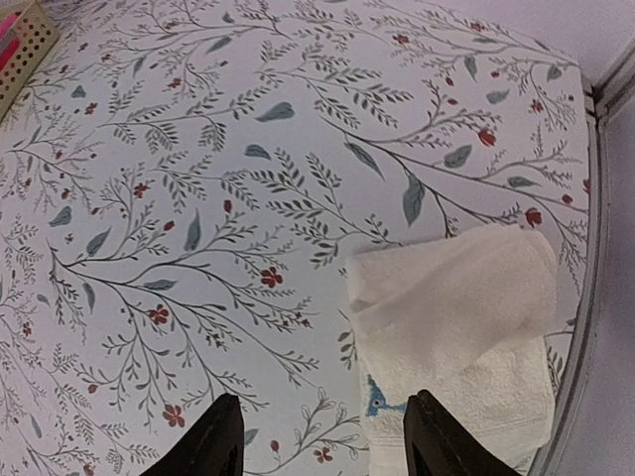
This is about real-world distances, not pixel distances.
What's the distance between point (102, 171) and point (368, 72)? 25.6 cm
What's the distance to point (593, 354) from the camera position? 21.1 cm
Tell me the distance between the camera and point (112, 174). 26.2 cm
Report the depth value at point (368, 72). 26.8 cm
Estimate how far from the lens point (347, 194) is. 23.9 cm
Distance of point (290, 61) from the lens? 27.8 cm
How far off is point (280, 247) from whoever took this picture? 23.2 cm
Estimate the camera's range to point (102, 171). 26.5 cm
